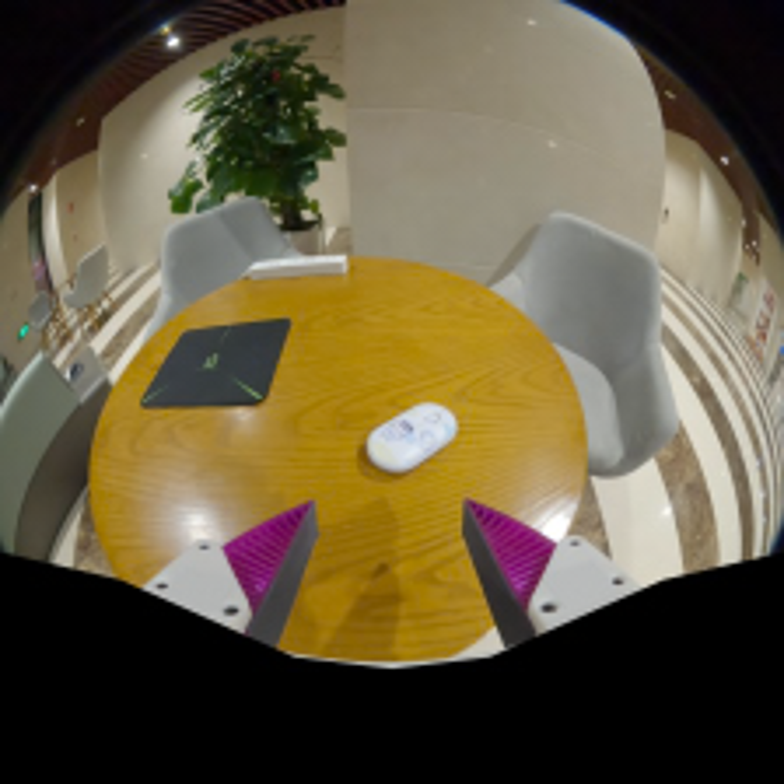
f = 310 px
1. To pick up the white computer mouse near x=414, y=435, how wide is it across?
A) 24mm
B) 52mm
B)
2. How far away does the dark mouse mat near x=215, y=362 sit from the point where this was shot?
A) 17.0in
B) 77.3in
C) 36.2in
A)
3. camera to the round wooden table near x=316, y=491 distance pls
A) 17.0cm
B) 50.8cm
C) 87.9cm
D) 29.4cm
D)
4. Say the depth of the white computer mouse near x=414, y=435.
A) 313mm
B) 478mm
A)
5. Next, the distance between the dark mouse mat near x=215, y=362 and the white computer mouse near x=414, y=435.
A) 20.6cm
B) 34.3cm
B)
